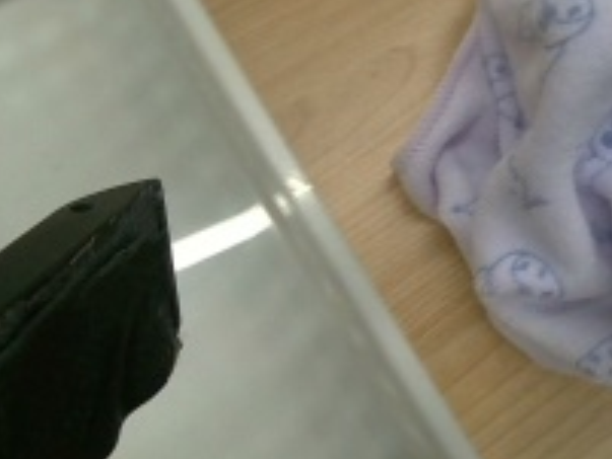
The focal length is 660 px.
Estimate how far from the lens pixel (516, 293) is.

17.6 centimeters

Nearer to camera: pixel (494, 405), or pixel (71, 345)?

pixel (71, 345)

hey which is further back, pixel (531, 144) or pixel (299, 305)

pixel (299, 305)

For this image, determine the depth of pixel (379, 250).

22.0 centimeters

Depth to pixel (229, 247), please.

22.4 centimeters

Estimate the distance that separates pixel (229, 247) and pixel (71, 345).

15.1 centimeters

